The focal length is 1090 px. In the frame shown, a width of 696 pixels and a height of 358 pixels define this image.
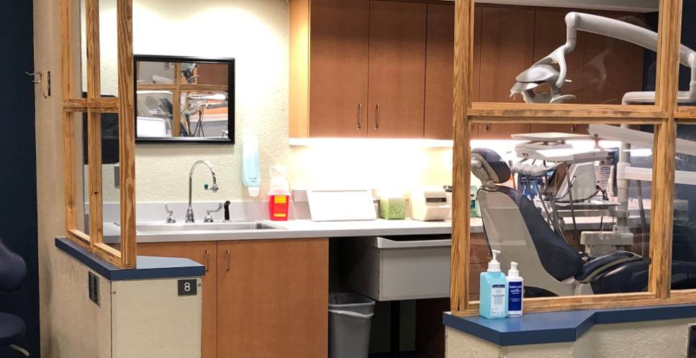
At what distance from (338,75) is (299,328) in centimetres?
132

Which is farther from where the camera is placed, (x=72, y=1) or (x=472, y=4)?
(x=72, y=1)

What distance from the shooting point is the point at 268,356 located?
17.3 ft

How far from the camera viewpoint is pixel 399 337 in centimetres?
591

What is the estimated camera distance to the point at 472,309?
2981 millimetres

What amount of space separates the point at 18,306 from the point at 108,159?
1685 mm

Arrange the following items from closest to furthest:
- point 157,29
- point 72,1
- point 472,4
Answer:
point 472,4 → point 72,1 → point 157,29

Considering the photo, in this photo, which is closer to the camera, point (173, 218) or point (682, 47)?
point (682, 47)

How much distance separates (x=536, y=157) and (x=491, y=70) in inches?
14.4

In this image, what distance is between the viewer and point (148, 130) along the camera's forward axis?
562 cm

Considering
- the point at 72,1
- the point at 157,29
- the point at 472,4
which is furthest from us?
the point at 157,29

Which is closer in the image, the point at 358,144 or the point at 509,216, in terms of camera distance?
the point at 509,216

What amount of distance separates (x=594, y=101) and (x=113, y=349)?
6.17 ft

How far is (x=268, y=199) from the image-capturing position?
19.1 ft

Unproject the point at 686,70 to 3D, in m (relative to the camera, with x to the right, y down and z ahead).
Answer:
(0.99, -0.32, 3.19)

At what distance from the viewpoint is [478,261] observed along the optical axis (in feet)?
9.84

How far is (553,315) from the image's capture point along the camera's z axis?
2.98 meters

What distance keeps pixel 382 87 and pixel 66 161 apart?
1.75 metres

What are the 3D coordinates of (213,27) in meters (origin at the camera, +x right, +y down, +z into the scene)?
(-0.69, -0.77, 5.70)

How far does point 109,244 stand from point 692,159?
7.02 ft

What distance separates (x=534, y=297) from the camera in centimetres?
307

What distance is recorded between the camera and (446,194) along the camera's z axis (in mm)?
5894

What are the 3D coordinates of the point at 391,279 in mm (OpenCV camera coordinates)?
(215, 501, 5393)
